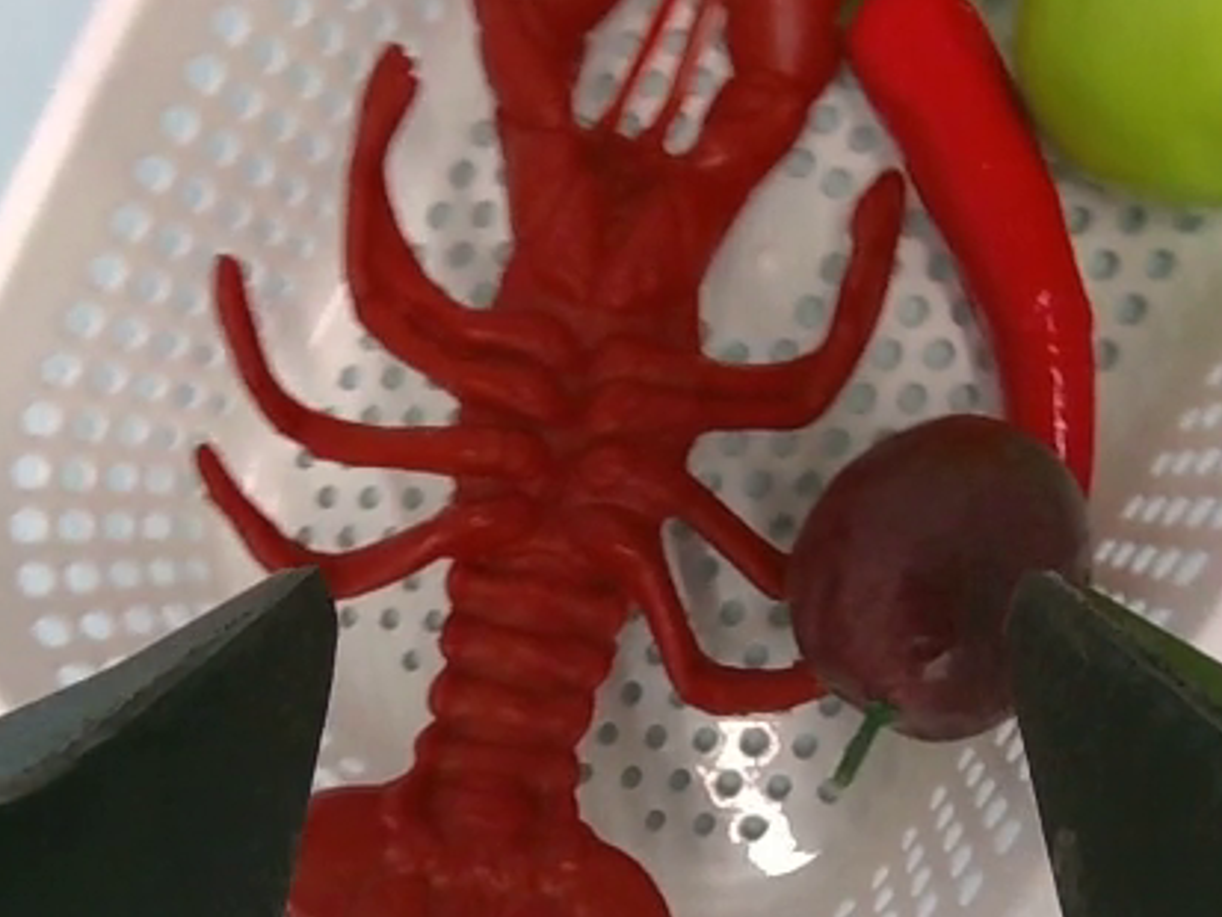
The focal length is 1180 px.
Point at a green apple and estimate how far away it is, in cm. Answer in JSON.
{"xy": [1220, 48], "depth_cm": 22.0}
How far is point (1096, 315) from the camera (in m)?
0.280
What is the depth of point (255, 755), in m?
0.115
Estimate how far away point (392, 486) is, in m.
0.311
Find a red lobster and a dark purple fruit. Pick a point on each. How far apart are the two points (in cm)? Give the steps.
Red lobster: at (463, 874), depth ≈ 24.1 cm
Dark purple fruit: at (918, 548), depth ≈ 21.4 cm
Offset across the image ≈ 11.0 cm
Depth offset = 24.1 − 21.4 = 2.7 cm
Straight-line distance = √(offset across the image² + depth offset²) = √(11.0² + 2.7²) = 11.3 cm
